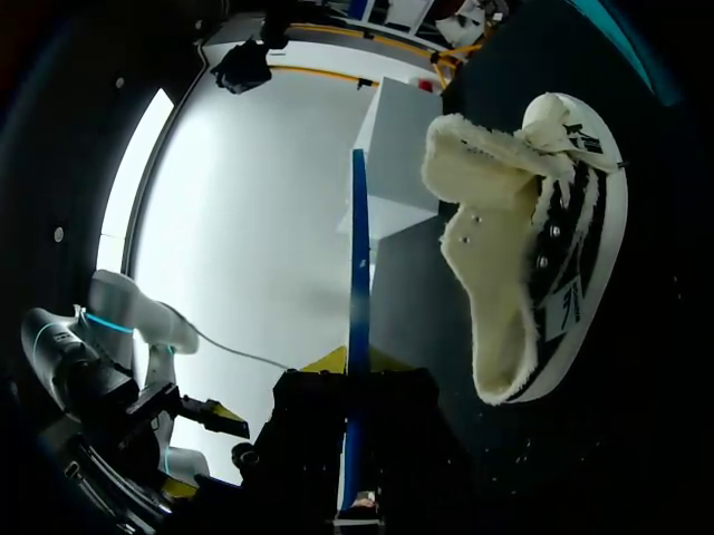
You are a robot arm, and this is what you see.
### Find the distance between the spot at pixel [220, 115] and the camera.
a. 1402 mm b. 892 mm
a. 1402 mm

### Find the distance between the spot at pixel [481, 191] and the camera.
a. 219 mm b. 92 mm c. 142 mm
c. 142 mm

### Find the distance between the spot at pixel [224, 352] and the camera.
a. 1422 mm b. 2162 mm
a. 1422 mm

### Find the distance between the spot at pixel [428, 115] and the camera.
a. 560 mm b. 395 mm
b. 395 mm

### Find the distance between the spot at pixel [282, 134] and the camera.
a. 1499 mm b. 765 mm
a. 1499 mm

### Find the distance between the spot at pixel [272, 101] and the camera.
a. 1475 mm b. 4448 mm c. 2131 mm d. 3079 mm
a. 1475 mm

